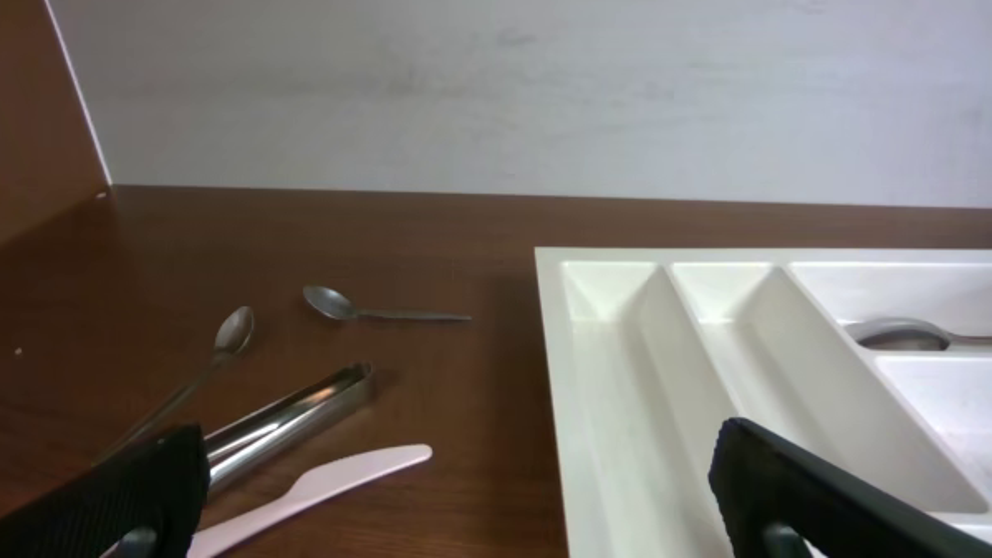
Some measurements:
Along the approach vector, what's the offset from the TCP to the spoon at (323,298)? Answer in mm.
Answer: 295 millimeters.
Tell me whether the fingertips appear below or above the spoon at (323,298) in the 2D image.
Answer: In the 2D image, the fingertips are below the spoon at (323,298).
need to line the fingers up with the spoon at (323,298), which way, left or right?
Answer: Left, no doubt.
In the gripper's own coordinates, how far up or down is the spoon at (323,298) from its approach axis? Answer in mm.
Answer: In the end effector's frame, the vertical correction needed to align with the spoon at (323,298) is 140 millimeters down.
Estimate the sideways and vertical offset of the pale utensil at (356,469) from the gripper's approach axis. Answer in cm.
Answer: Move the gripper 5.8 centimeters left and 16.1 centimeters down.
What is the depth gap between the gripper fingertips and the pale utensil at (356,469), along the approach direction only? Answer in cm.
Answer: That'd be 14.4 centimeters.
